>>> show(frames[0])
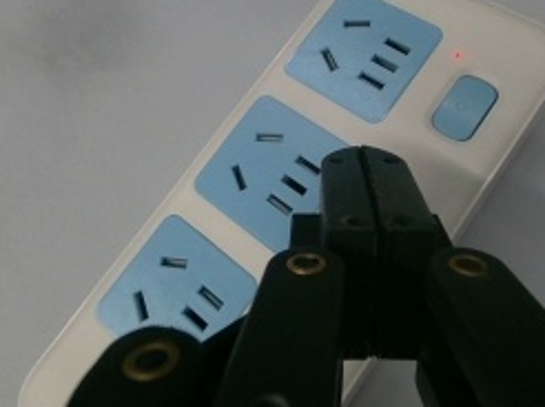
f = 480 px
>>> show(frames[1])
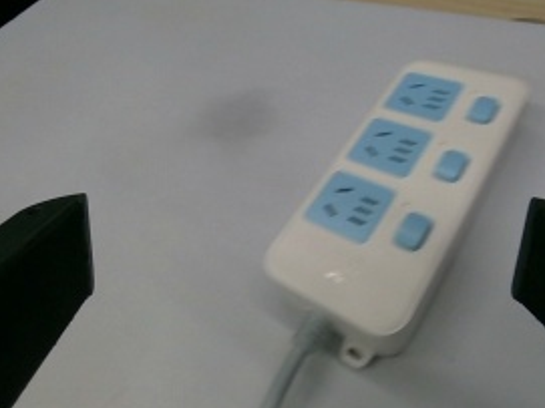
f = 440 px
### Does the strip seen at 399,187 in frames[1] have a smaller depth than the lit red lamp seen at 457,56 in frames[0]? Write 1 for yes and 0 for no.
0

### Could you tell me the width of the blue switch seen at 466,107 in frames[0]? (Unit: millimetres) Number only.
11

